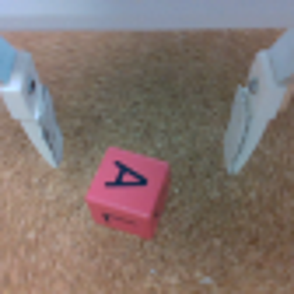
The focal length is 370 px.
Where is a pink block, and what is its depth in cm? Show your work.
Location: (127, 190)
Opposite edges: (95, 181), (162, 201)
Size in the image = sqrt((162 - 95)^2 + (201 - 181)^2) = 70 px
Physical size ≈ 3.6 cm
Depth = focal length * physical size / size in the image = 370 * 3.6 / 70 = 19.0 cm
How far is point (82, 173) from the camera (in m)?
0.235
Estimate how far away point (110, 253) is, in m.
0.207
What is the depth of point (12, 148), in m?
0.246
